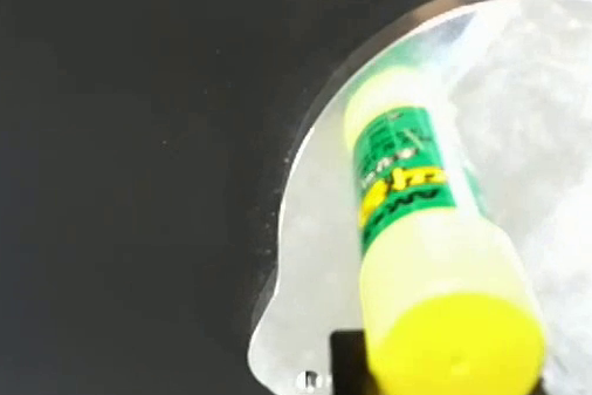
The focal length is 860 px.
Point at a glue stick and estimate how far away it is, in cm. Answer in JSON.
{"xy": [455, 345], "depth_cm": 14.3}
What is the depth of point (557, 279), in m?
0.269
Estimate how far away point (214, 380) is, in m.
0.311
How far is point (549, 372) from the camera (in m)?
0.149
